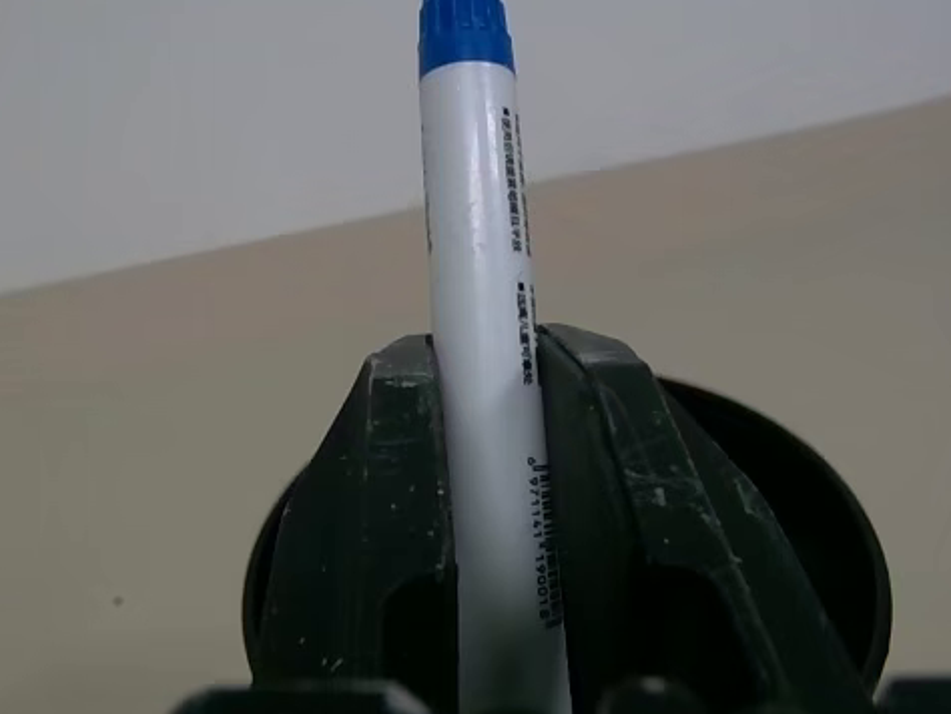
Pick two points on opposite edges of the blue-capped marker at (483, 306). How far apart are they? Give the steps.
Real size ≈ 1.2 cm
Edge pixels: (432, 310), (534, 303)
Apparent size = √((534 - 432)² + (310 - 303)²) = 102 px
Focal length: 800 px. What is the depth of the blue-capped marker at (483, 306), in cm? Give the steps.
Depth = focal length × real size / apparent size = 800 × 1.2 / 102 = 9.4 cm
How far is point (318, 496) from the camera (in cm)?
6.8
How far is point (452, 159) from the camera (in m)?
0.101
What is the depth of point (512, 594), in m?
0.081
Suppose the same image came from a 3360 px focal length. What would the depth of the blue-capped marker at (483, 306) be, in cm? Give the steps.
Depth = focal length × real size / apparent size = 3360 × 1.2 / 102 = 39.5 cm
